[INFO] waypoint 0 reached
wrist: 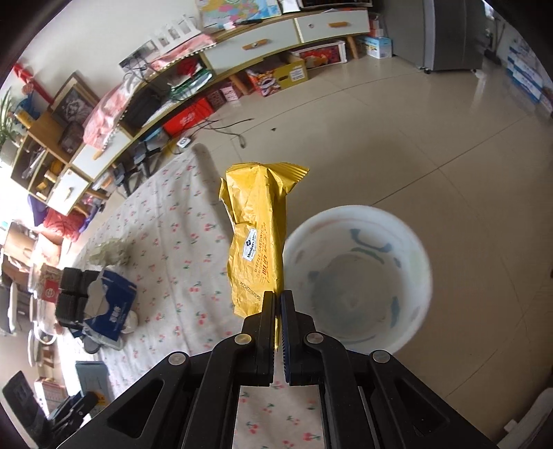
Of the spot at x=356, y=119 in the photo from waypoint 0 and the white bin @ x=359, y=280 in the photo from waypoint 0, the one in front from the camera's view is the white bin @ x=359, y=280 in the photo from waypoint 0.
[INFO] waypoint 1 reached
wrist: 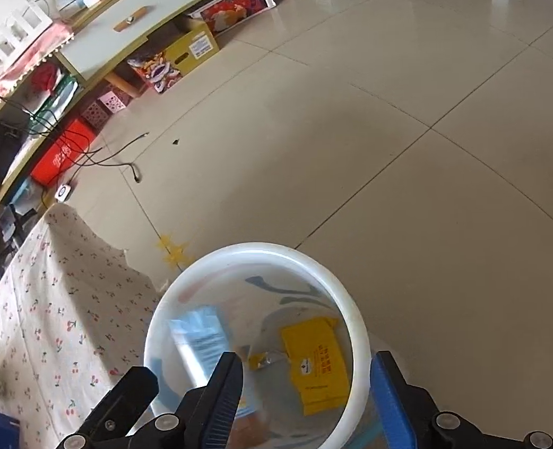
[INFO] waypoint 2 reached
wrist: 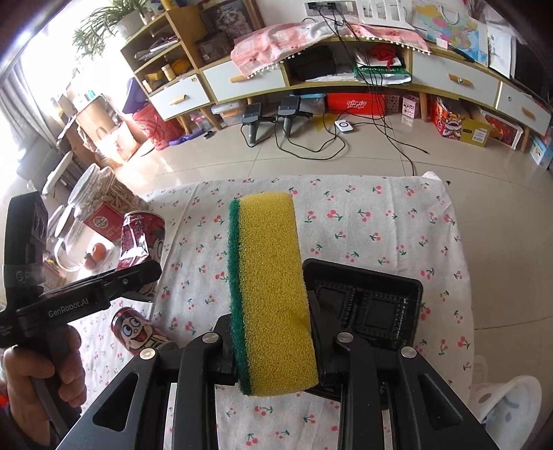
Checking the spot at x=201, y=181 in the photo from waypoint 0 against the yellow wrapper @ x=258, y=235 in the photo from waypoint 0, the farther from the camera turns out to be the spot at x=201, y=181 in the photo from waypoint 0.
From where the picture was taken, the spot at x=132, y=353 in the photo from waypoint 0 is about 25.3 cm away.
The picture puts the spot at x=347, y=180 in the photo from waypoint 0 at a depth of 60.9 cm.
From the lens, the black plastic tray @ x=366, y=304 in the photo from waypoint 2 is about 18.4 cm away.
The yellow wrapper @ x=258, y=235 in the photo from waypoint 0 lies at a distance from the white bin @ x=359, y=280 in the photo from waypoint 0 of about 29.1 cm.
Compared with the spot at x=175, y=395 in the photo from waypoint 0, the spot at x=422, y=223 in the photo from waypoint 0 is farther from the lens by 44.9 cm.
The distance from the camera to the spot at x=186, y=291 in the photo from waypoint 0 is 26.1 cm.
